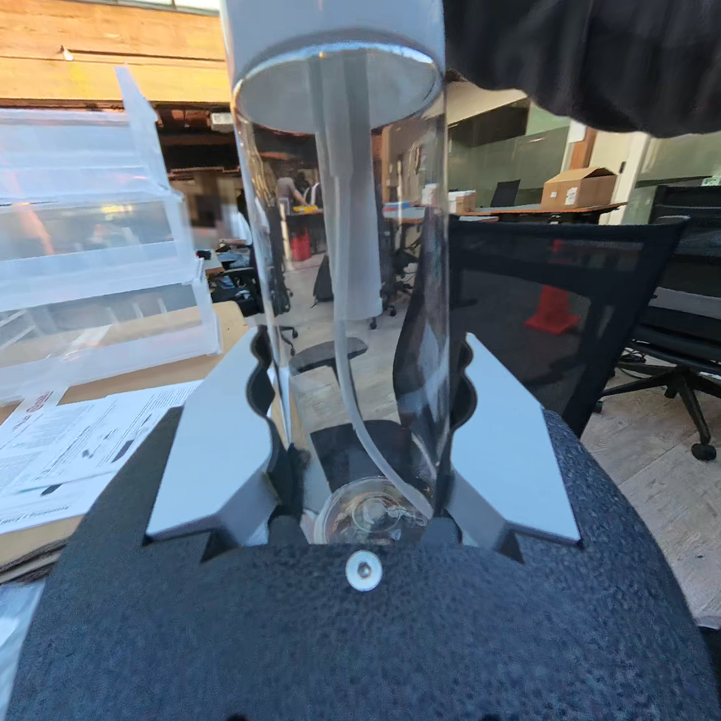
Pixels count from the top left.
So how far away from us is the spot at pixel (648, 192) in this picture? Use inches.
About 178.6 inches from the camera.

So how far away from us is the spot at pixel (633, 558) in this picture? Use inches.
About 2.2 inches from the camera.

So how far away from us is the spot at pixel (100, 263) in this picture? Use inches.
About 21.6 inches from the camera.

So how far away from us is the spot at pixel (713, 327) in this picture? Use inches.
About 45.6 inches from the camera.

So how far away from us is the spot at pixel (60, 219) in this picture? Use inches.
About 20.0 inches from the camera.

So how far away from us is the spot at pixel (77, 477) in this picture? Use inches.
About 16.0 inches from the camera.

